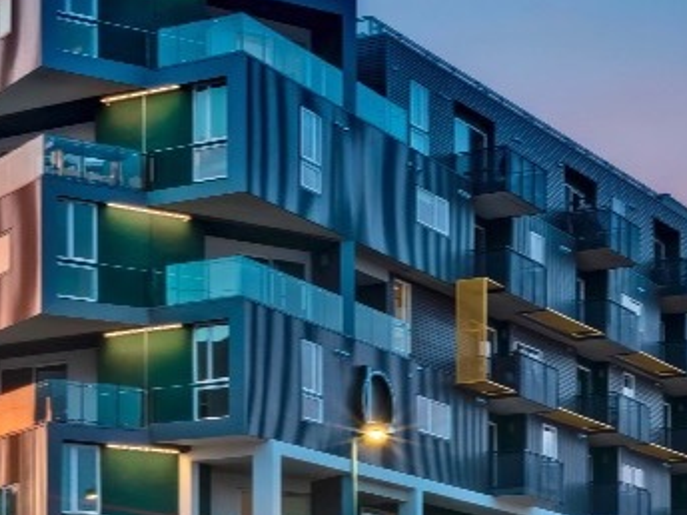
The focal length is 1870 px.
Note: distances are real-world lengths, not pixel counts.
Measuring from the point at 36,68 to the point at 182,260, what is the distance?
6.72m

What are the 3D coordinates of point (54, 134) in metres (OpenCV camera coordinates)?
(-8.30, -3.52, 54.32)

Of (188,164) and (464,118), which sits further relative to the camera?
(464,118)

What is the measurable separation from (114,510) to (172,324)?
5.45 metres

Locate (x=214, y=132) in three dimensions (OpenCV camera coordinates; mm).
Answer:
(-3601, -3476, 52742)

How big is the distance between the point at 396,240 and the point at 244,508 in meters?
9.86

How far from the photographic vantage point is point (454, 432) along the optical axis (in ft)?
201

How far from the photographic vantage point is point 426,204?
2365 inches

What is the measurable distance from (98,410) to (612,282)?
83.2 feet

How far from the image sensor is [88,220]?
172ft

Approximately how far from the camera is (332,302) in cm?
5565

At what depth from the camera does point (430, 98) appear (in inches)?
2452

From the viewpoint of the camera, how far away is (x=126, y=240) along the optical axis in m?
53.2

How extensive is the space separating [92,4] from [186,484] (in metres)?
13.9

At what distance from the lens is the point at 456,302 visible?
6209cm

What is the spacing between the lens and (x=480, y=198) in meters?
62.9

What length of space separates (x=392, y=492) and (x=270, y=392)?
796cm

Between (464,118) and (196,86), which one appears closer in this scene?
(196,86)

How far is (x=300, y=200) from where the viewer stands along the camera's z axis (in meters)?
53.7

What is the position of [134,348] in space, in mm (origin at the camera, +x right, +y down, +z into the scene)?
(-5958, 2598, 53425)

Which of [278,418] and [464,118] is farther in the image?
[464,118]
